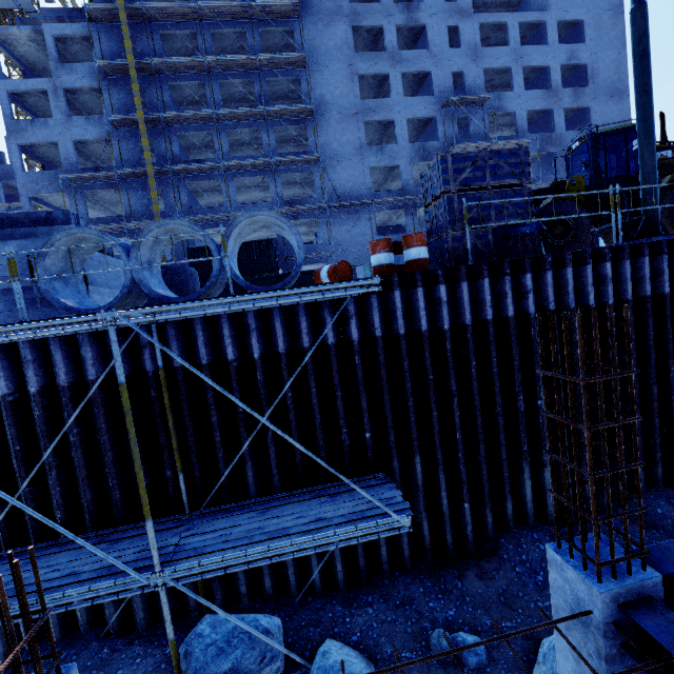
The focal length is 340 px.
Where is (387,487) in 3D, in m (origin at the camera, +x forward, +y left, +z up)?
(6.67, -0.99, -2.97)

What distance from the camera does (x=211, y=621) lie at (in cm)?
570

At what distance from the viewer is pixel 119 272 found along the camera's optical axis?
12570mm

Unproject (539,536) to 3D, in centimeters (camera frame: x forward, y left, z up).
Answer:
(745, -448, -441)

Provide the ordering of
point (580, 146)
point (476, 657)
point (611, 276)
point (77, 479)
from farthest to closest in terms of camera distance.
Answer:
point (580, 146), point (611, 276), point (77, 479), point (476, 657)

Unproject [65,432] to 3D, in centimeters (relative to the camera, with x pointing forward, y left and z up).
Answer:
(639, 514, -181)

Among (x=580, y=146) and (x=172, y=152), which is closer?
(x=580, y=146)

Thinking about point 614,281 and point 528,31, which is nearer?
point 614,281

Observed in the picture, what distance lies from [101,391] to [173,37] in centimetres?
3602

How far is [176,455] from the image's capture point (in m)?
6.41

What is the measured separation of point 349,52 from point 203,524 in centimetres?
3700

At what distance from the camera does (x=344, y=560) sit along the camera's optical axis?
7.27m

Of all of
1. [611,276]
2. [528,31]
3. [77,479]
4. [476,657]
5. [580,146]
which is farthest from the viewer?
[528,31]

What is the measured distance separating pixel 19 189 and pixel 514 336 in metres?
36.8

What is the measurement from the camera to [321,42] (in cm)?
2920

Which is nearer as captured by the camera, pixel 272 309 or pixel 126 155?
pixel 272 309

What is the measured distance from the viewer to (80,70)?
26.8m

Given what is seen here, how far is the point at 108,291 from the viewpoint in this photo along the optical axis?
455 inches

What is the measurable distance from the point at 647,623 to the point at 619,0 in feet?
173

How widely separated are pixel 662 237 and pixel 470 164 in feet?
16.7

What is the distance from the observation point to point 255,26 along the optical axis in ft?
93.1

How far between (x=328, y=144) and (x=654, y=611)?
110 ft

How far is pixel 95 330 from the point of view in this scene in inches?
240
